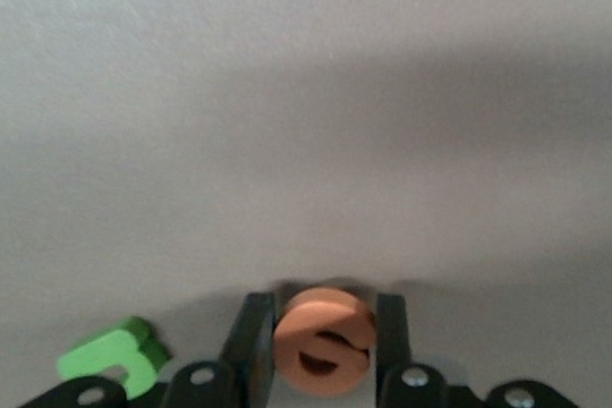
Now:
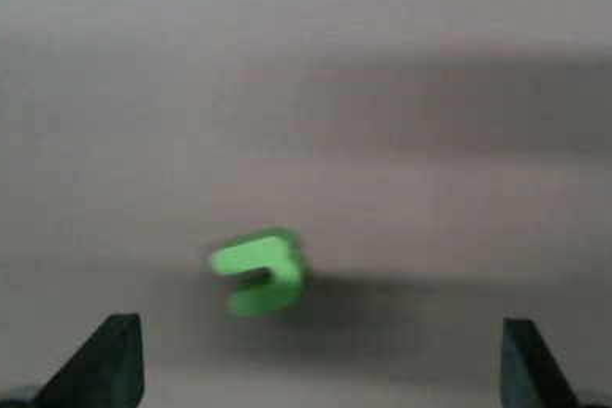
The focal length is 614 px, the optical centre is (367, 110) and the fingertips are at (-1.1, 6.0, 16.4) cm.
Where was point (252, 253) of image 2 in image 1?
[97, 353]
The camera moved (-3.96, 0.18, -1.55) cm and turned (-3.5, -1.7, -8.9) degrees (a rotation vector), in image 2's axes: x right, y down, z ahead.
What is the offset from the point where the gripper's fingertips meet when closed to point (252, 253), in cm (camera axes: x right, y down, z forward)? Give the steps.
Same point in image 1: (97, 353)
Lens distortion: small
Corrected for the turn = (97, 353) rotated by (3.5, 1.7, 8.9) degrees = (93, 266)
Shift in x = 93 - 252 = -159 px
Pixels from centre = 93 - 367 = -274 px
Depth = (focal length * move right - pixels from centre * move ahead) / shift = (614 * (-3.96) - (-274) * (-1.55)) / (-159) = (-2431.44 - 424.7) / (-159) = -2856.14 / (-159) = 18.0 cm
Right of the camera = (x - centre x) * depth / focal length = (252 - 367) * 18.0 / 614 = -3.4 cm
Down from the camera = (y - centre y) * depth / focal length = (253 - 110) * 18.0 / 614 = 4.2 cm
Offset = (right, down, depth) - fingertips = (-3.4, 4.2, 18.0) - (-1.1, 6.0, 16.4) = (-2.3, -1.8, 1.6) cm
Between the fingers? no
